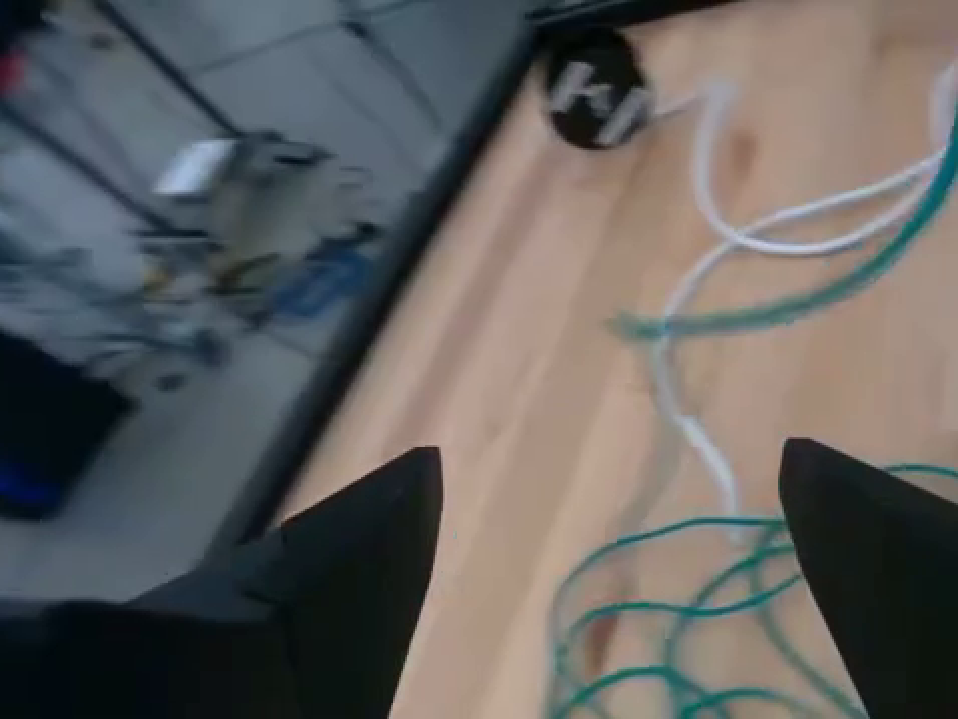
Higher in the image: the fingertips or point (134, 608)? The fingertips are higher in the image.
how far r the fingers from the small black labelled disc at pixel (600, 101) 34.7 centimetres in a straight line.
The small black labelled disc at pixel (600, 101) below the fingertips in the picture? No.
